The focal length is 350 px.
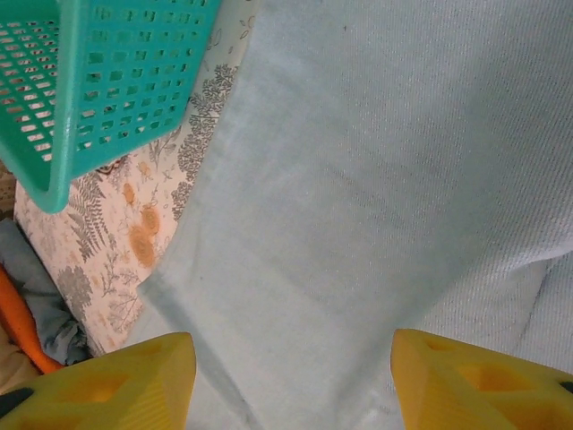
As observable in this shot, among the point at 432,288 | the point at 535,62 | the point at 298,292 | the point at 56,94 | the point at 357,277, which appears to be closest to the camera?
the point at 535,62

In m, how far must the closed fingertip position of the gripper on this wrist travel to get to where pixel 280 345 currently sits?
0.19

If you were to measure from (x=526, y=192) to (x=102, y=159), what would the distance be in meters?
0.23

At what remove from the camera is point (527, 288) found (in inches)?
6.32

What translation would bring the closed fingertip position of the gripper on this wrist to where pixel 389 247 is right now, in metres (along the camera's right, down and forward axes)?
(0.056, -0.017, 0.104)

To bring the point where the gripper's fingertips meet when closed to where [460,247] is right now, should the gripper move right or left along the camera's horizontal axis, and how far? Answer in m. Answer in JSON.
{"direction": "right", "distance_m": 0.085}

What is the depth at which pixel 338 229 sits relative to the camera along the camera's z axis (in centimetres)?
21.4

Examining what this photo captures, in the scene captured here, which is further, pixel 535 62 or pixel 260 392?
pixel 260 392

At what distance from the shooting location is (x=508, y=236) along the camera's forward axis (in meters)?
0.16

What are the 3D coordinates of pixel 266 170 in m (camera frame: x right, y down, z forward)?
(-0.015, -0.030, 0.235)

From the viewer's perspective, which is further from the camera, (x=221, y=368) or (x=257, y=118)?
(x=221, y=368)

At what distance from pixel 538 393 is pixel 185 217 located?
28.0cm

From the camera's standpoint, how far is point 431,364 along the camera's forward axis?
7.0cm

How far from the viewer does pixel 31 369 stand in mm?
492

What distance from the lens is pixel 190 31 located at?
0.705ft

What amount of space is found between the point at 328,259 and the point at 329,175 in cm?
5.5

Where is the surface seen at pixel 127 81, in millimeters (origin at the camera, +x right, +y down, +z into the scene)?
(-91, -75, 196)

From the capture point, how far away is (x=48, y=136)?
24.0 centimetres

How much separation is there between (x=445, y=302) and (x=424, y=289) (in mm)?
12

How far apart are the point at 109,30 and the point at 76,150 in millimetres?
65

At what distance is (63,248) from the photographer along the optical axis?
50.2cm

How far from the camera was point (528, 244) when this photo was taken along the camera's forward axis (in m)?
0.16

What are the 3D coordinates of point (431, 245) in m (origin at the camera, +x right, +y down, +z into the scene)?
(0.074, 0.016, 0.182)

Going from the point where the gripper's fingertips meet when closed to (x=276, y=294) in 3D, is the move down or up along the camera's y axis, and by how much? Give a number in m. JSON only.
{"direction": "down", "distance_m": 0.024}

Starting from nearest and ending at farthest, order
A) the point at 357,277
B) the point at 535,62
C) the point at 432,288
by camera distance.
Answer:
the point at 535,62 < the point at 432,288 < the point at 357,277

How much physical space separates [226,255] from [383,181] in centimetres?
14.9

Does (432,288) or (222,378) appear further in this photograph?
(222,378)
